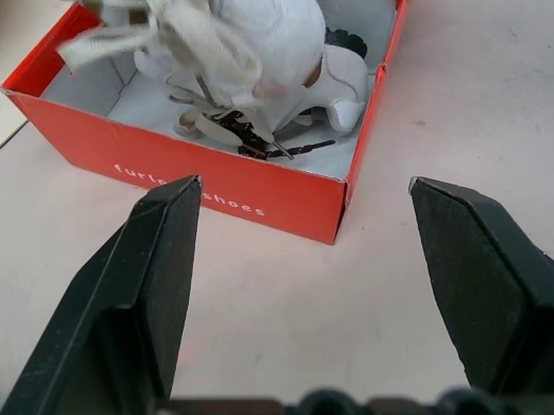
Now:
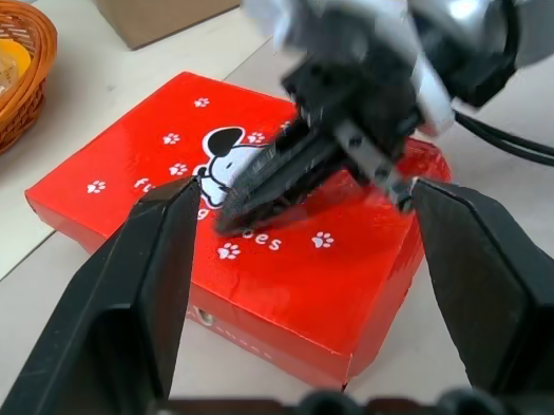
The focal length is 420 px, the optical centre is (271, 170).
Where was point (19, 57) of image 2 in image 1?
out of view
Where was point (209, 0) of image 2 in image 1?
out of view
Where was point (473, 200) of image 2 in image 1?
on the gripper
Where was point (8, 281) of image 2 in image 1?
out of view
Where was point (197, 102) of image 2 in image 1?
out of view
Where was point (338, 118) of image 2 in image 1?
moved
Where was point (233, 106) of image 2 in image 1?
out of view
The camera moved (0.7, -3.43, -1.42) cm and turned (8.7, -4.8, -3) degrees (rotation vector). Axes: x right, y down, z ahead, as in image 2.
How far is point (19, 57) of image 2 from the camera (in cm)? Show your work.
In image 1: out of view, so can't triangulate
Depth by eye ~ 45.0 cm
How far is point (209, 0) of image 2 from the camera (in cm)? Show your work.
In image 1: out of view, so can't triangulate
Depth by eye ~ 52.4 cm
